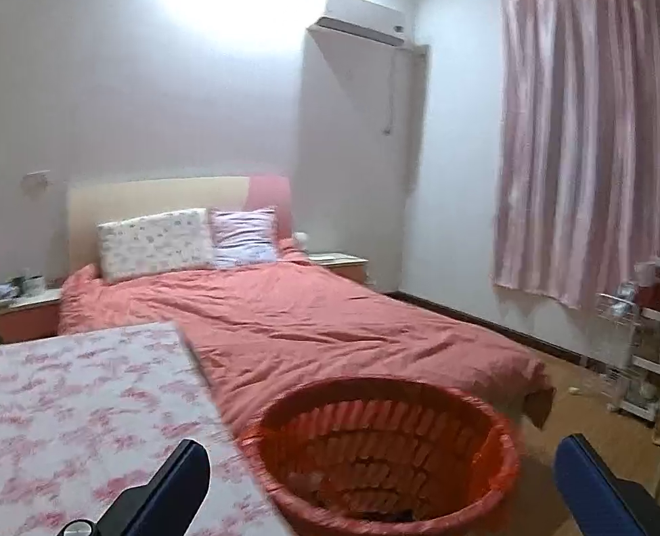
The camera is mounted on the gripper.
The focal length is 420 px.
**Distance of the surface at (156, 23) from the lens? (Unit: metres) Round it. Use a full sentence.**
The distance from the camera to the surface at (156, 23) is 2.2 meters.

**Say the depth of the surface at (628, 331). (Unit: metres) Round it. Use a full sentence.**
From the lens, the surface at (628, 331) is about 1.8 meters away.

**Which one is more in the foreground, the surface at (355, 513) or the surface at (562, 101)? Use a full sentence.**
From the camera's viewpoint, the closer of the surface at (355, 513) and the surface at (562, 101) is the surface at (355, 513).

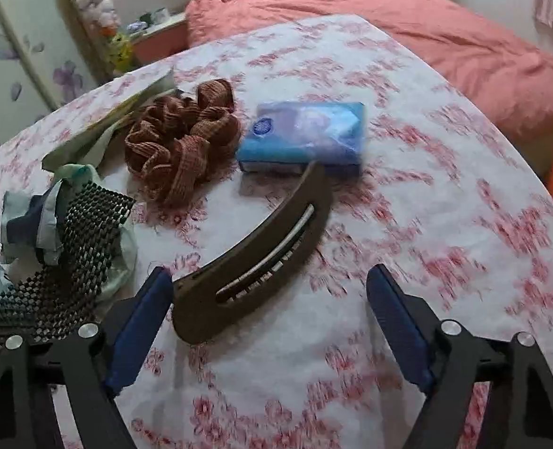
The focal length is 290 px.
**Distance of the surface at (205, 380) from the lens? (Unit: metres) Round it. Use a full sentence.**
The distance from the camera to the surface at (205, 380) is 0.1 meters.

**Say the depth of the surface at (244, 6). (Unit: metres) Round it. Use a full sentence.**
From the lens, the surface at (244, 6) is about 1.2 meters away.

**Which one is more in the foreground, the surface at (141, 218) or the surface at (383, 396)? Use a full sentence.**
From the camera's viewpoint, the closer of the surface at (141, 218) and the surface at (383, 396) is the surface at (383, 396).

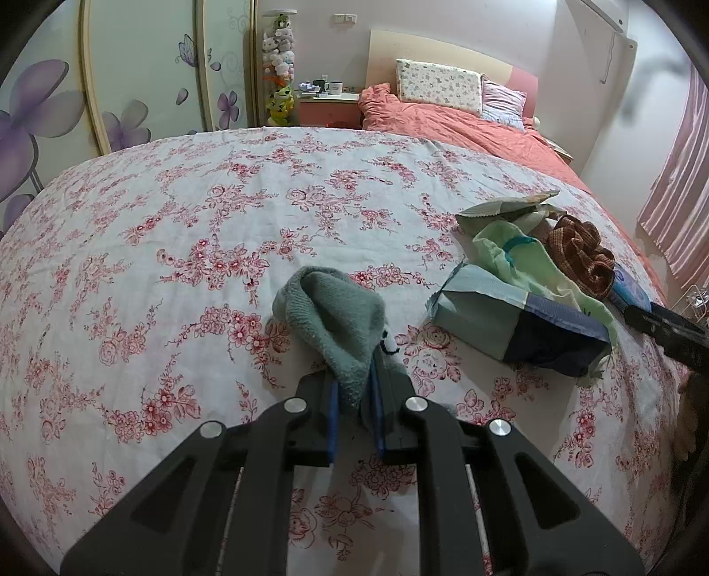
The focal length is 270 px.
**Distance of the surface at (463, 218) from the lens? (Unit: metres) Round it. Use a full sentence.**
The distance from the camera to the surface at (463, 218) is 0.2 meters.

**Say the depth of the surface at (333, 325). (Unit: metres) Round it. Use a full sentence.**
From the lens, the surface at (333, 325) is about 0.1 meters away.

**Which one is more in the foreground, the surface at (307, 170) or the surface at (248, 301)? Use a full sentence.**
From the camera's viewpoint, the closer of the surface at (307, 170) and the surface at (248, 301) is the surface at (248, 301).

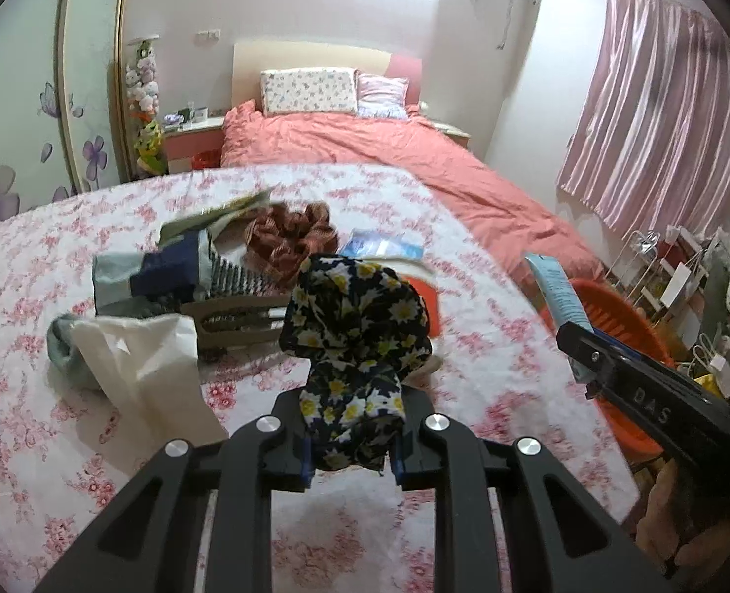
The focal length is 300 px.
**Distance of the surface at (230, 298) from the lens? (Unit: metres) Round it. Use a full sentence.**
The distance from the camera to the surface at (230, 298) is 0.2 meters.

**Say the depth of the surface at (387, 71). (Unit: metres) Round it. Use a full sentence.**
From the lens, the surface at (387, 71) is about 1.9 meters away.

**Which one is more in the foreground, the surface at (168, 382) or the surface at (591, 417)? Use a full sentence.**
From the camera's viewpoint, the closer of the surface at (168, 382) and the surface at (591, 417) is the surface at (168, 382).

